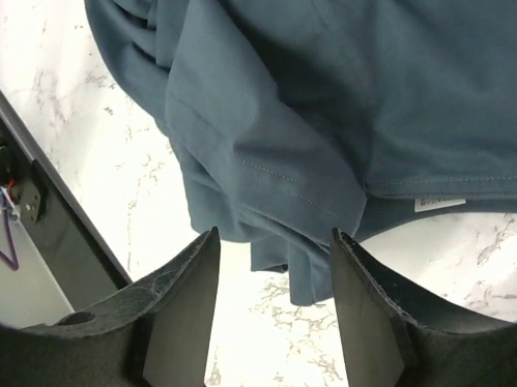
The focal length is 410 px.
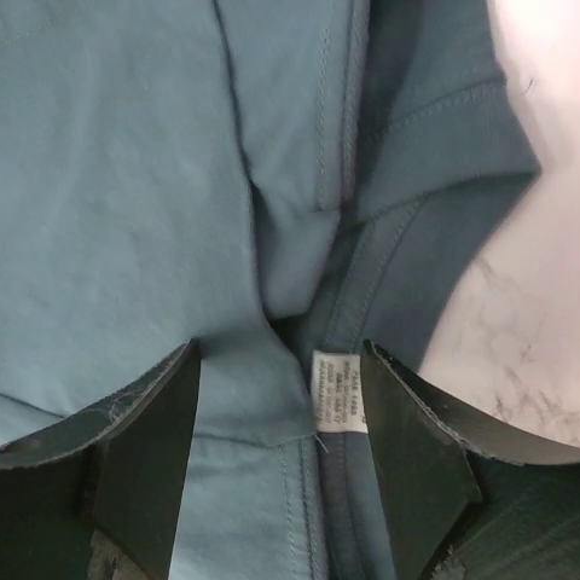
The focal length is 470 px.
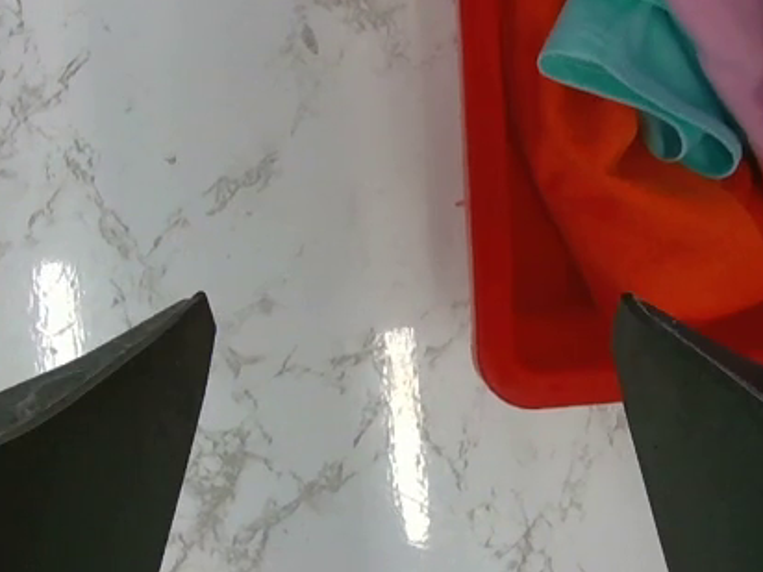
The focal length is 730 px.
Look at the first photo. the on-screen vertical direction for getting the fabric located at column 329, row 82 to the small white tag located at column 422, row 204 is down
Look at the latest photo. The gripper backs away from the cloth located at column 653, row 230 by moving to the left.
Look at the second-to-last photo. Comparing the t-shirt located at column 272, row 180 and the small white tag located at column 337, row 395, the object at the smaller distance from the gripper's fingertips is the small white tag.
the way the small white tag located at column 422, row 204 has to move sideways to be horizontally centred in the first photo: left.
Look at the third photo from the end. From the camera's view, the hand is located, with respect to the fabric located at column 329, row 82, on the left.
